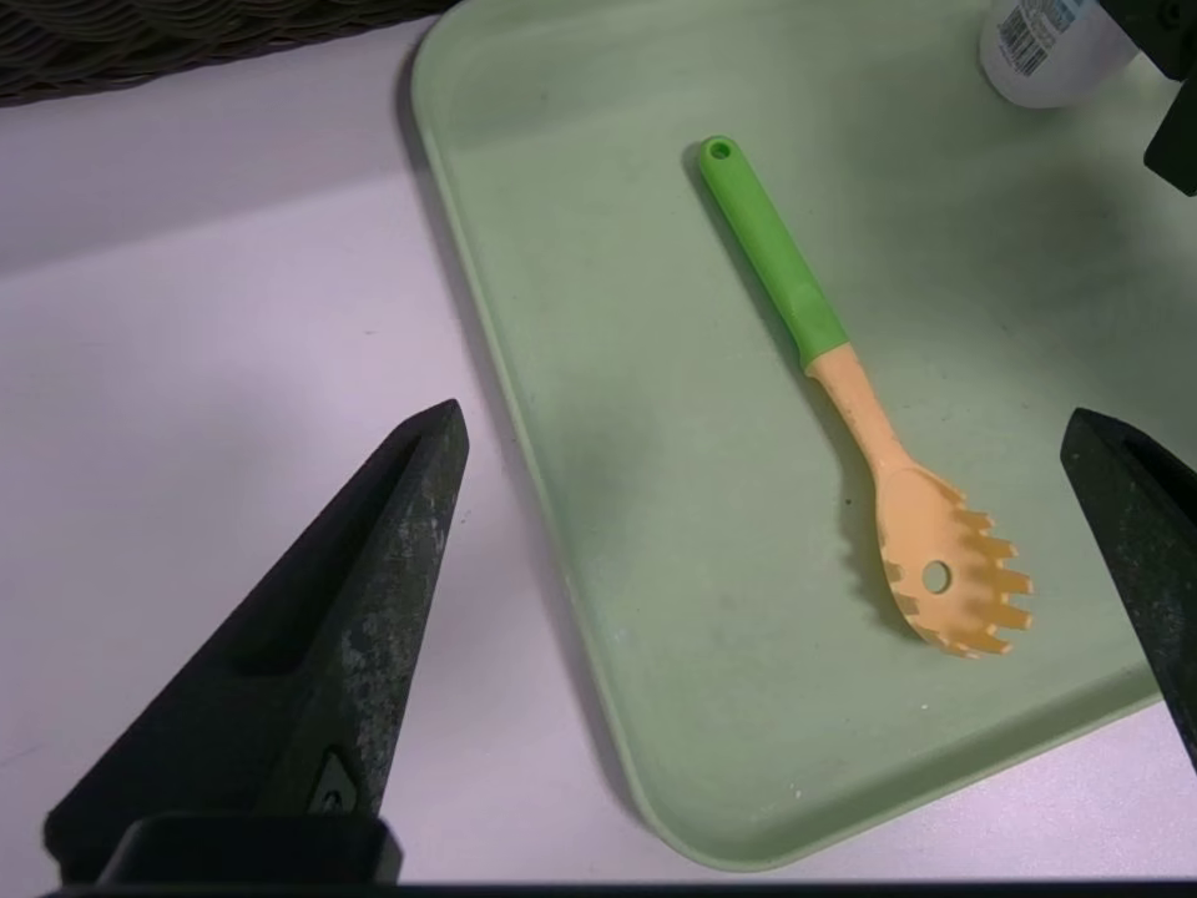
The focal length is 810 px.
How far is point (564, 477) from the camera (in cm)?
23.4
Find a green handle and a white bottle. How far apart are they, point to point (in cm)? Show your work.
Green handle: pixel (764, 238), depth ≈ 24.1 cm
White bottle: pixel (1052, 45), depth ≈ 25.0 cm
Offset in the image plane ≈ 11.1 cm
Depth offset = 25.0 − 24.1 = 0.9 cm
Straight-line distance = √(offset in the image plane² + depth offset²) = √(11.1² + 0.9²) = 11.1 cm
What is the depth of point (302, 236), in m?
0.235
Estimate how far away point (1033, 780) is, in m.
0.242
